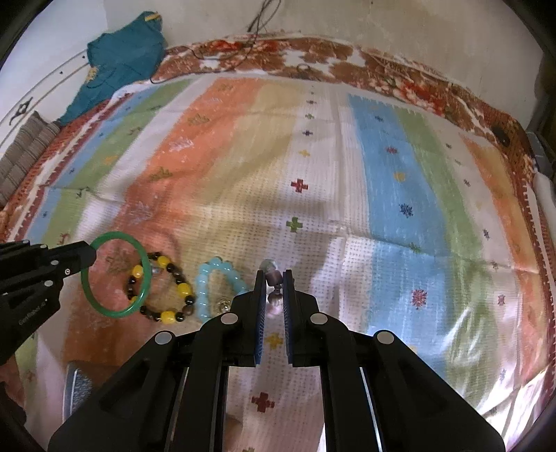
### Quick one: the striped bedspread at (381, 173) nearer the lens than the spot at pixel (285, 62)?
yes

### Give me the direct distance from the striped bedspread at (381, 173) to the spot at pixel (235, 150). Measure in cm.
20.6 cm

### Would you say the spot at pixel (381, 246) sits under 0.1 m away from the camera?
no

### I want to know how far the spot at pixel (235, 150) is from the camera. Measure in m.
0.280 m

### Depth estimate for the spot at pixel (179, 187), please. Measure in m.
0.244 m

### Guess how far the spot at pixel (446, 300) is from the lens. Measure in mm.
173 mm

